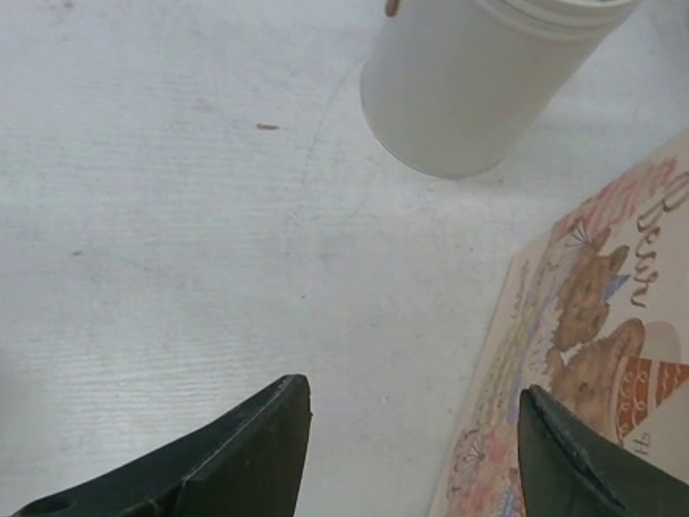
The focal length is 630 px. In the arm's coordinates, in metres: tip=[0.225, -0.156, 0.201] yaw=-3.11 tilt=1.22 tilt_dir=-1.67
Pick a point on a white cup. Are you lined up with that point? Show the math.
White cup: at (479, 46)
Going straight down, the gripper lands at: (303, 461)
Gap right in the image ≈ 0.050 m
Gap up in the image ≈ 0.176 m
Image right, in the arm's axes = (cos(yaw), sin(yaw)) = (cos(-3.11), sin(-3.11)) = (-1.000, -0.032)
Image up, in the arm's axes = (-sin(yaw), cos(yaw)) = (0.032, -1.000)
Move = gap right × image right + gap up × image up = 0.050 × (-1.000, -0.032) + 0.176 × (0.032, -1.000) = (-0.044, -0.178) m
New position = tip + move = (0.225, -0.156) + (-0.044, -0.178) = (0.181, -0.334) m
Length of the move = √((-0.044)² + (-0.178)²) = 0.183 m
Lined up (within 0.02 m)? 0.183 ≥ 0.02, so no
